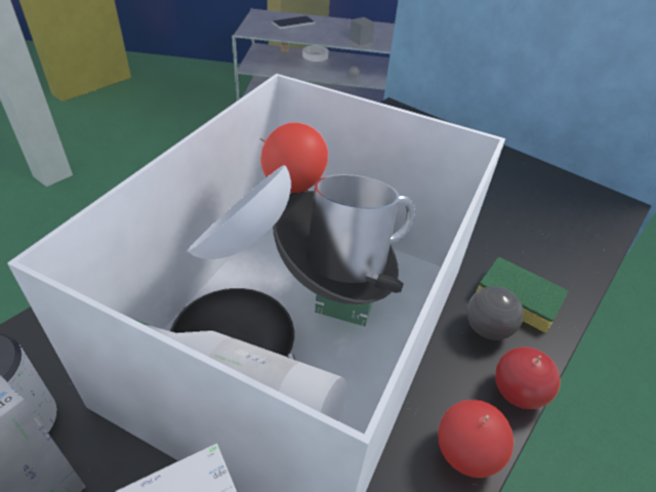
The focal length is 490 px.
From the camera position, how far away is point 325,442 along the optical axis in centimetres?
31.4

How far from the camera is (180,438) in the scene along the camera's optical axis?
444mm

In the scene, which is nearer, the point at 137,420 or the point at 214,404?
the point at 214,404

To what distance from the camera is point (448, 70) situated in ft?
3.185

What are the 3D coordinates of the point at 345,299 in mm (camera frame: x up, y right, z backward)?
(-54, 18, -489)

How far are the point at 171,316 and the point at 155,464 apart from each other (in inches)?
7.07

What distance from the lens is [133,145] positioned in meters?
2.478

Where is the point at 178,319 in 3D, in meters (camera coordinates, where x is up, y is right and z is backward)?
(-0.085, -0.174, -0.572)

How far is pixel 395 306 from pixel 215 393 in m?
0.348

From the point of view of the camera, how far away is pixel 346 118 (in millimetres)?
630

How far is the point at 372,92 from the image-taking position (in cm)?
213.6

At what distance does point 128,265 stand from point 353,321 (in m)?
0.275

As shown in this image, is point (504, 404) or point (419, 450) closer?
point (419, 450)

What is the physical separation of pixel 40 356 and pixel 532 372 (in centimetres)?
55.1

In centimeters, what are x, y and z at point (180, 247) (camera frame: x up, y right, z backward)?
(-0.2, -17.2, -57.4)

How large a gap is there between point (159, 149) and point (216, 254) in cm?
220.1

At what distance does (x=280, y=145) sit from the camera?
20.32 inches

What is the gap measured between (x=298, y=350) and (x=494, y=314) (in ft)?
0.777

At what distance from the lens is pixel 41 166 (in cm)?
212.6

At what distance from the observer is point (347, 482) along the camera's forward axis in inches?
13.24

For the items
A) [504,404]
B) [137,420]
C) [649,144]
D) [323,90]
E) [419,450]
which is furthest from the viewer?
[649,144]

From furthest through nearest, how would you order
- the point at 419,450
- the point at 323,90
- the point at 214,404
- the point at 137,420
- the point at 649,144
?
the point at 649,144 > the point at 323,90 > the point at 419,450 > the point at 137,420 > the point at 214,404

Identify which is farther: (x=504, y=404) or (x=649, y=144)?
(x=649, y=144)
